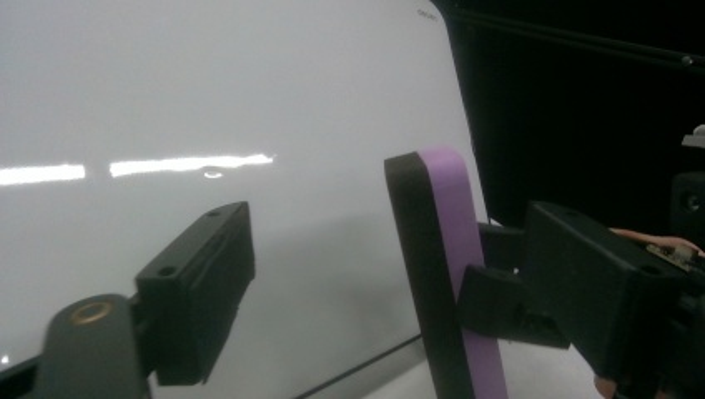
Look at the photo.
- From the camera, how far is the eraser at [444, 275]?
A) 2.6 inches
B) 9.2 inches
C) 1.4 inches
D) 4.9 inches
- D
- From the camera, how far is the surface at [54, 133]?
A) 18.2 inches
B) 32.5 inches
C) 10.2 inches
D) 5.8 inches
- D
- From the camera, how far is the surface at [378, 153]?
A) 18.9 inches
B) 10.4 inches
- B
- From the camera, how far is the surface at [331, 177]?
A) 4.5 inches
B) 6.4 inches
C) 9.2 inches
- C
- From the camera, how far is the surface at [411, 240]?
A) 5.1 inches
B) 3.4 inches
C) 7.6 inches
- A
